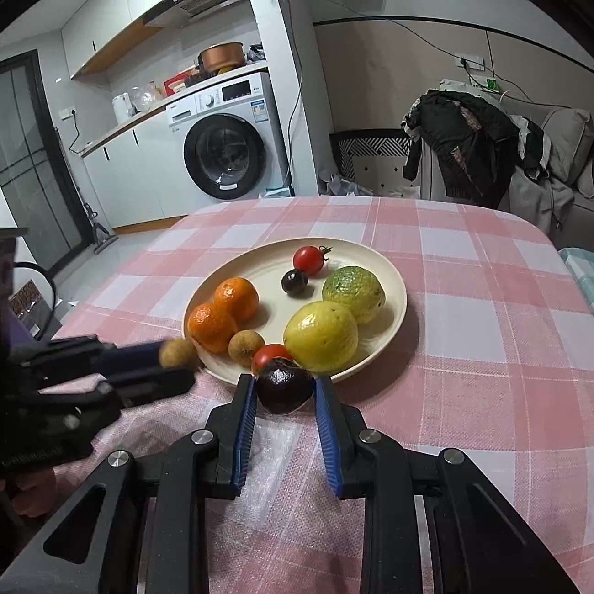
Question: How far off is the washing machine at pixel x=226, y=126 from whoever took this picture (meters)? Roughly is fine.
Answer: 1.28 meters

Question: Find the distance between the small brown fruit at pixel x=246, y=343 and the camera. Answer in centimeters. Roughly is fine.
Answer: 22 centimeters

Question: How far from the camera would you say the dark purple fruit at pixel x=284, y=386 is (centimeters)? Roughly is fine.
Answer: 12 centimeters

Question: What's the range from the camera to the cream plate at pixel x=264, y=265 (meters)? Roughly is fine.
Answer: 0.33 meters

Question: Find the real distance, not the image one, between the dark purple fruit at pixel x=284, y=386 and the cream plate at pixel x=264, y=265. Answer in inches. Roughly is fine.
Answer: 9 inches

